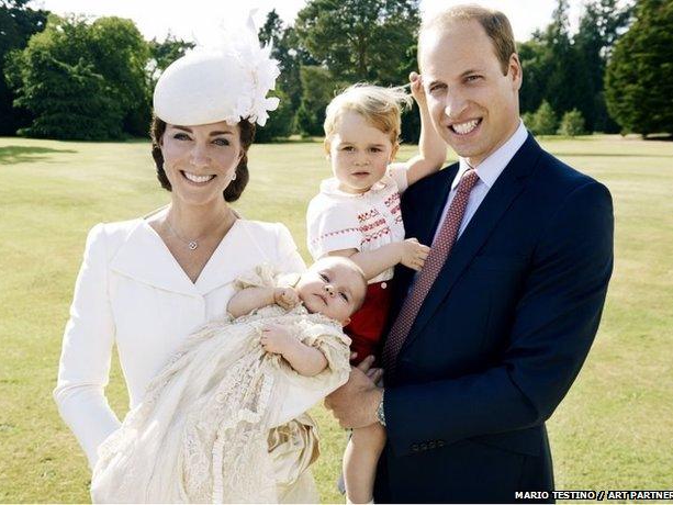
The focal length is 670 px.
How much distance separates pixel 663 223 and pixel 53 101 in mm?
50010

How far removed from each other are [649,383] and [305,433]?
5.71m

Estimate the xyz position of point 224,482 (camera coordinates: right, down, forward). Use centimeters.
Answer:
(-40, 83, 243)

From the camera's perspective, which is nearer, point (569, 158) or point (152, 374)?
point (152, 374)

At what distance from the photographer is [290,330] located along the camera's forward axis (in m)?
2.61

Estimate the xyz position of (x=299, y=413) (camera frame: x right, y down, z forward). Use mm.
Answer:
(-140, 604, 2524)

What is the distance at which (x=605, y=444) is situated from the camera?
5900mm

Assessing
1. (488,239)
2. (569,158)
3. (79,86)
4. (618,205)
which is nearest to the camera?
(488,239)

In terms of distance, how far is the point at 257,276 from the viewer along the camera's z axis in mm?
2790

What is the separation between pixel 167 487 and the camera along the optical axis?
243 cm

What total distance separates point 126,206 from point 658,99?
1898 inches

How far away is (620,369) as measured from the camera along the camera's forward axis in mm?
7570

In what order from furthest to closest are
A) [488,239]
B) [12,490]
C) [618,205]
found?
1. [618,205]
2. [12,490]
3. [488,239]

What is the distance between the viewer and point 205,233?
9.78 feet

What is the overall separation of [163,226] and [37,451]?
3.75m

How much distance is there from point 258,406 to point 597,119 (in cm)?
6751

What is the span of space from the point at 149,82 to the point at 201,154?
6640 centimetres

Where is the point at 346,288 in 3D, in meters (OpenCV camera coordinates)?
(0.04, 0.16, 3.01)

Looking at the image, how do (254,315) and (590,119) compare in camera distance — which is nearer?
(254,315)

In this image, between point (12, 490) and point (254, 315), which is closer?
point (254, 315)

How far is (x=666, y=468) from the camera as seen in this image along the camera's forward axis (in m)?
5.51

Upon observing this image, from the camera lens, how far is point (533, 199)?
250 cm

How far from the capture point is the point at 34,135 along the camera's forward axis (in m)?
53.6
